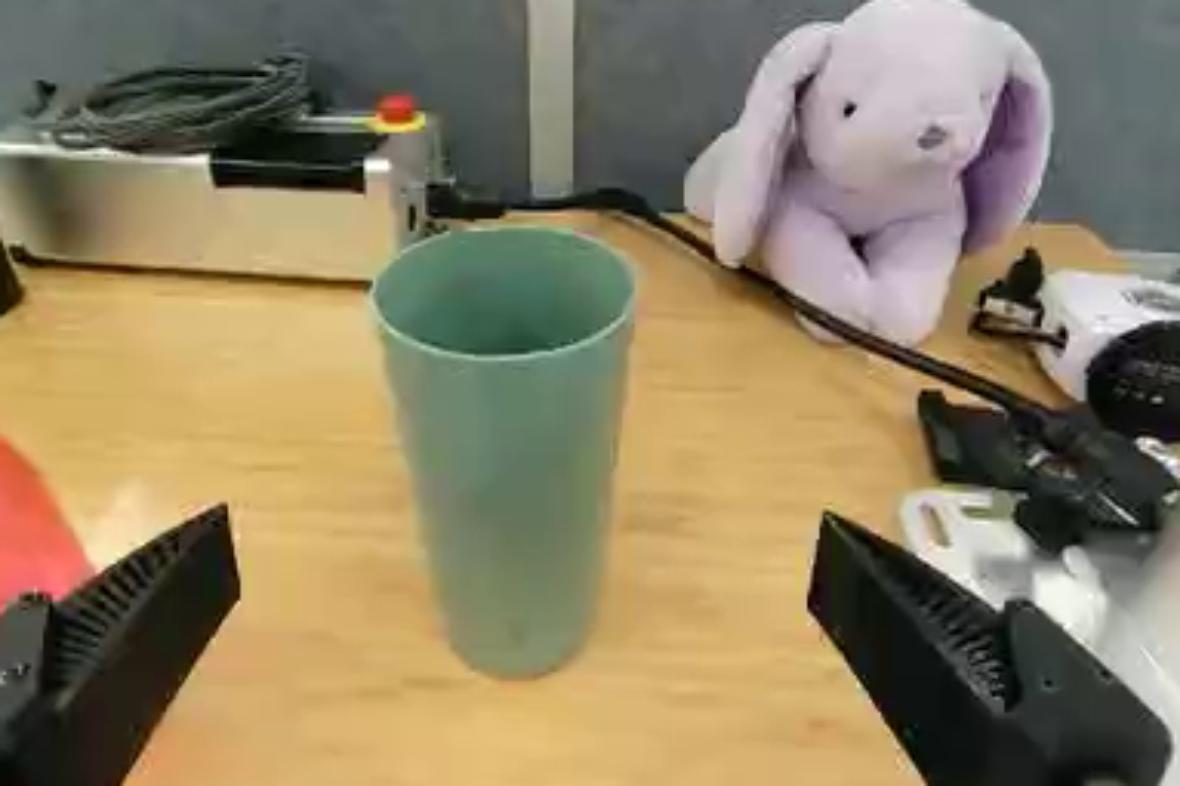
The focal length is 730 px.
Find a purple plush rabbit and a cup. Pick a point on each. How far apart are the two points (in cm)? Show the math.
Purple plush rabbit: at (885, 146), depth ≈ 41.4 cm
Cup: at (503, 322), depth ≈ 28.2 cm
Difference across the image ≈ 23.7 cm
Depth difference = 41.4 - 28.2 = 13.2 cm
Distance = sqrt(difference across the image^2 + depth difference^2) = sqrt(23.7^2 + 13.2^2) = 27.1 cm
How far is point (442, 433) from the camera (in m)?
0.22
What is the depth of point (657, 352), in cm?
47.9
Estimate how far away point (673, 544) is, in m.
0.35
